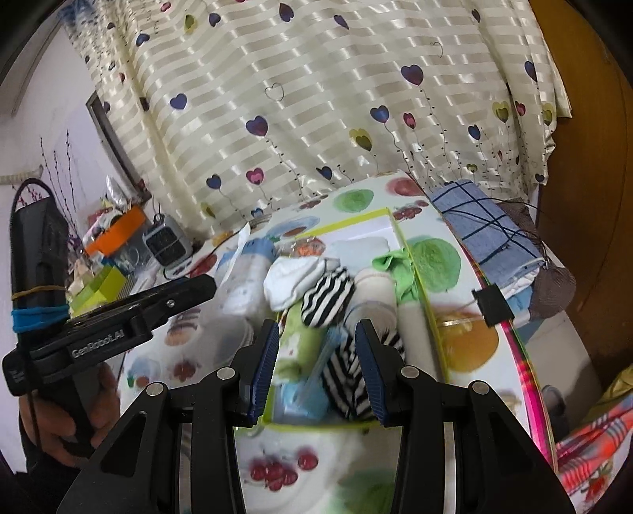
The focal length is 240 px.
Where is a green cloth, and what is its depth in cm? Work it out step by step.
Pixel: (396, 261)
Edge pixels: (388, 252), (408, 301)
Apparent size = sqrt((408 - 388)^2 + (301 - 252)^2) = 53 px
True size ≈ 5.0 cm
Distance = focal length * true size / apparent size = 240 * 5.0 / 53 = 22.6 cm
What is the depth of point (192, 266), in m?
0.554
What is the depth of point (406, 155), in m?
0.568
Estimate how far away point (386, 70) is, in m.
0.453
